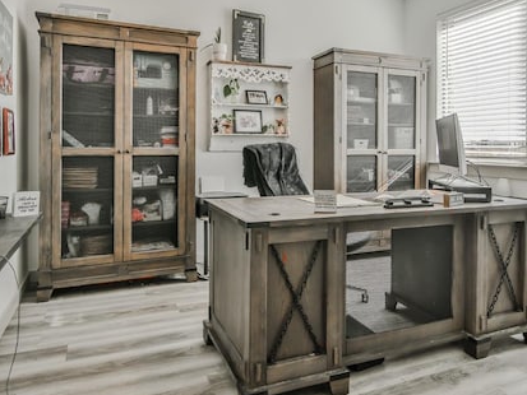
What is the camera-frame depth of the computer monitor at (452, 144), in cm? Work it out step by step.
Opposite edges: (445, 115), (454, 175)
Real span across the line of sight ≈ 38.4 cm
Apparent span = √((454 − 445)² + (175 − 115)²) = 61 px
Focal length ≈ 400 px
Distance = focal length × real span ÷ apparent span = 400 × 38.4 ÷ 61 = 251.8 cm
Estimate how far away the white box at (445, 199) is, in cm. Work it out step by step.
Opposite edges: (428, 195), (464, 198)
Real span across the line of sight ≈ 19.6 cm
Apparent span = √((464 − 428)² + (198 − 195)²) = 36 px
Distance = focal length × real span ÷ apparent span = 400 × 19.6 ÷ 36 = 217.8 cm
